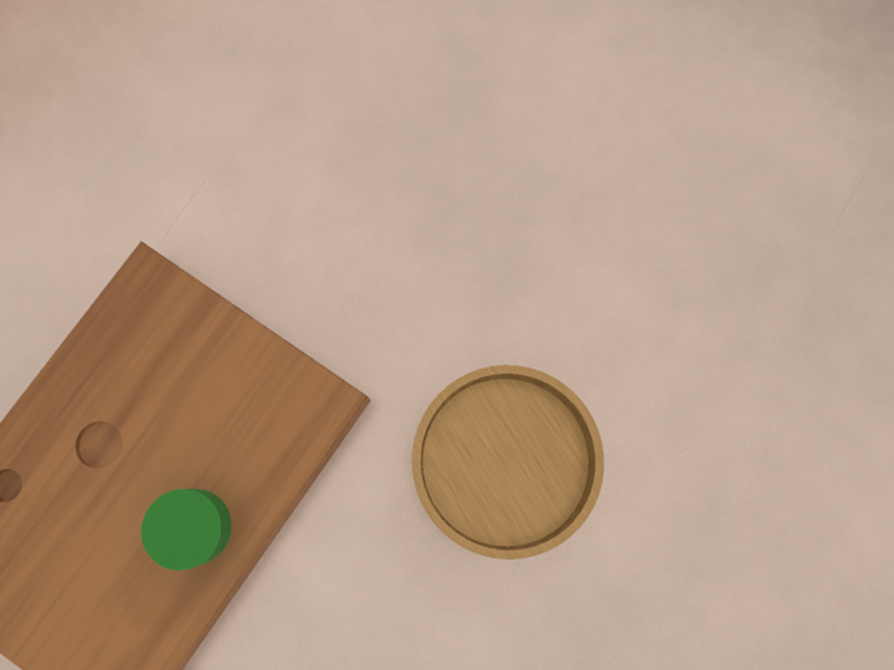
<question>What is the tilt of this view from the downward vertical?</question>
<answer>Approximately 10°</answer>
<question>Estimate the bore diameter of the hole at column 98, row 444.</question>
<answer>Approximately 1.5 cm</answer>
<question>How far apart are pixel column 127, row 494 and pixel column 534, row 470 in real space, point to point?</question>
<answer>Approximately 13.3 cm</answer>
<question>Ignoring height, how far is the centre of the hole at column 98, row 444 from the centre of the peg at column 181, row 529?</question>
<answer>Approximately 4.1 cm</answer>
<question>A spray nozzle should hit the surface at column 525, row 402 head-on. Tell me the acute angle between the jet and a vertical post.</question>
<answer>Approximately 0°</answer>
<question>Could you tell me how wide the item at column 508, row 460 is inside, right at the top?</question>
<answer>Approximately 5.7 cm</answer>
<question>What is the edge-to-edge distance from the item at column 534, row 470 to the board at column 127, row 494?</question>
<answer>Approximately 1.9 cm</answer>
